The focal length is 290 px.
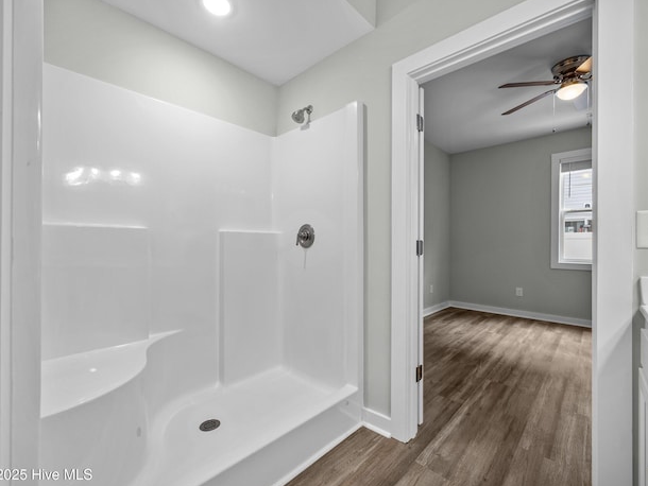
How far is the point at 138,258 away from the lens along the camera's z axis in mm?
1552

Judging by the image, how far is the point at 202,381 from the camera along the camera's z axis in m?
1.79

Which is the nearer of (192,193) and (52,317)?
(52,317)

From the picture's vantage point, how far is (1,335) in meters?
0.40

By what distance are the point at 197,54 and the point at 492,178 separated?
4274 millimetres

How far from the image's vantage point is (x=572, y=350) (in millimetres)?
2881

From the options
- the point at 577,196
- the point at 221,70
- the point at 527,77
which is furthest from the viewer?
the point at 577,196

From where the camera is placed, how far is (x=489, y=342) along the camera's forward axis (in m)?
3.14

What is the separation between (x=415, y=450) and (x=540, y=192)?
4033 mm

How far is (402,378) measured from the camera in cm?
154

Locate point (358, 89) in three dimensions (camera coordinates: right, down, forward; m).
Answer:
(0.21, -0.93, 1.78)

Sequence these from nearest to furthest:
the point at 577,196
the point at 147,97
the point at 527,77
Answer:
the point at 147,97 → the point at 527,77 → the point at 577,196

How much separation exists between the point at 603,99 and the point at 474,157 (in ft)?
13.2

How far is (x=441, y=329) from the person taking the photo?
3.61m

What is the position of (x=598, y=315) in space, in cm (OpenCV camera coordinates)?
(94, 25, 101)

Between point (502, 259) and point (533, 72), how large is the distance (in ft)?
8.68

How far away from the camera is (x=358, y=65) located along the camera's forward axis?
1.77 meters

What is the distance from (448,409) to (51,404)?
1.99 m

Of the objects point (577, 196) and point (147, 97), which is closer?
point (147, 97)

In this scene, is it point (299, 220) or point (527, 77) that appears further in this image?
point (527, 77)

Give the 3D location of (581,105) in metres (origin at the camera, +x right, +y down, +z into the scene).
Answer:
(2.51, -1.34, 2.87)

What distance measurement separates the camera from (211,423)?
1552 mm

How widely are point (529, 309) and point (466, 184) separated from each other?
2061 mm
